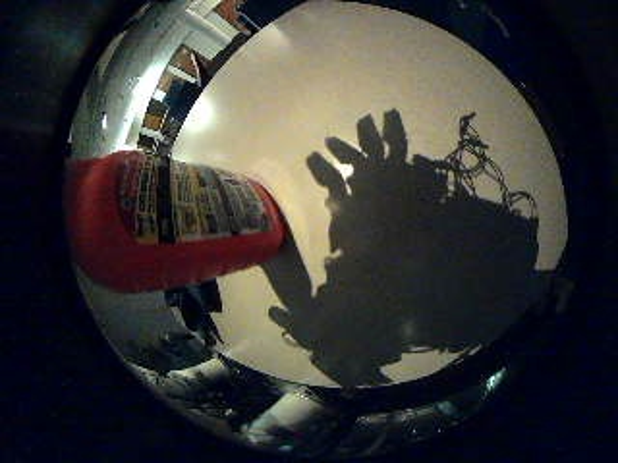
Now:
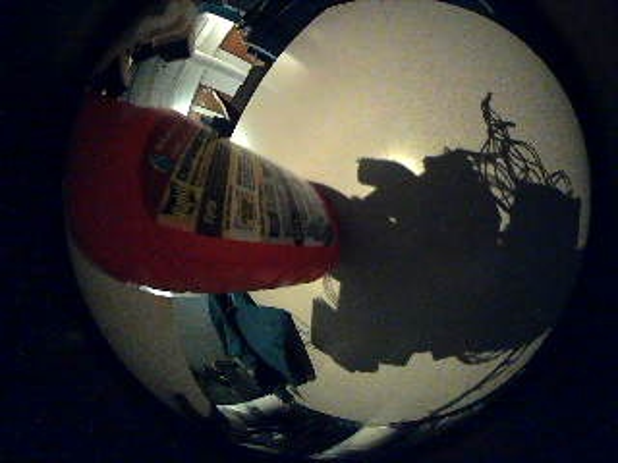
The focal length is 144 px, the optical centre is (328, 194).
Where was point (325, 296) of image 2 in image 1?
hidden
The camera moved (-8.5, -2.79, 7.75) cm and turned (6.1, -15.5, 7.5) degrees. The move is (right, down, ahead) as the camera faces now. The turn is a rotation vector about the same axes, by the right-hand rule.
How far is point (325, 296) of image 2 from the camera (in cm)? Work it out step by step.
In image 1: hidden, so can't triangulate
Depth ≈ 11.7 cm
